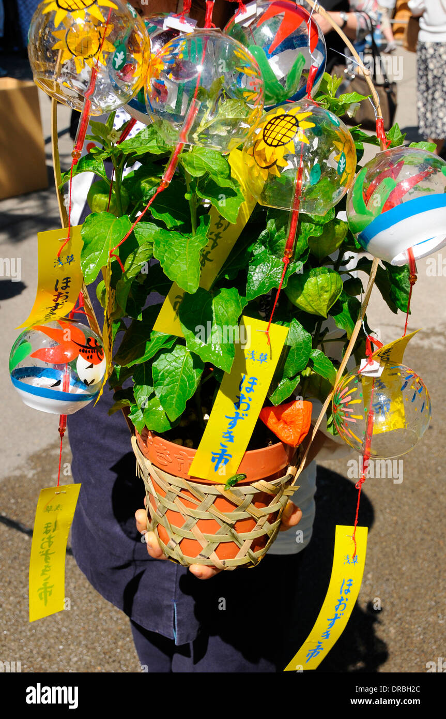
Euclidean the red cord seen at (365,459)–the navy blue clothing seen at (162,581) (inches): 14
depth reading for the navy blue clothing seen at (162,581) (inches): 45
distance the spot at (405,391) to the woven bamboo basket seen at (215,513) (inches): 9
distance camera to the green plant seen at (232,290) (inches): 33
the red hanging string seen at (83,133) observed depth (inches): 32
